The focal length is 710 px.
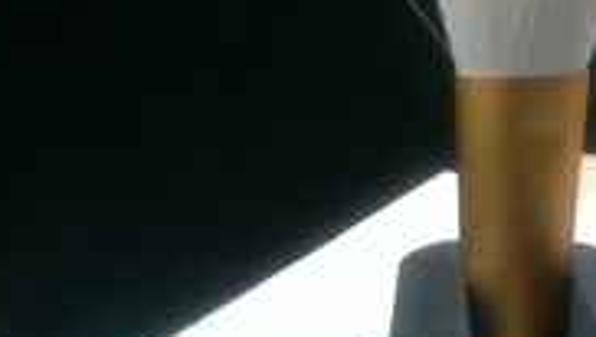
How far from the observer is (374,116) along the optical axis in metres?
1.388

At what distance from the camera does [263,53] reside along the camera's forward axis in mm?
1288

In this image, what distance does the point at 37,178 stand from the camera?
3.809 feet

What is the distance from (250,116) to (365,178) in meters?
0.260

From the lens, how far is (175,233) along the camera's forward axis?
1.249m

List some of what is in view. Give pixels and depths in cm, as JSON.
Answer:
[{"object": "makeup brush", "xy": [519, 188], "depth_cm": 8.5}]

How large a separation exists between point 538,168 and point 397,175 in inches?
53.36

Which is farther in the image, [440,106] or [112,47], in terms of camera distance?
[440,106]

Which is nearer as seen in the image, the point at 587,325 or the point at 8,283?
the point at 587,325

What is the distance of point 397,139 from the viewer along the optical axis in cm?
141.4

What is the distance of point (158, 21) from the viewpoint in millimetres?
1215

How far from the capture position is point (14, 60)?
1.136 m

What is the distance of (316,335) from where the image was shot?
0.447 m

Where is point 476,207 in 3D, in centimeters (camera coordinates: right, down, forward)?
(2.3, 0.5, 8.9)

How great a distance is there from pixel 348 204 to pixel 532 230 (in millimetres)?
1309

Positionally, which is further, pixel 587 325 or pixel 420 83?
pixel 420 83

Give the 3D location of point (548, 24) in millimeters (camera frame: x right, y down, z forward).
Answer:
(28, -17, 79)
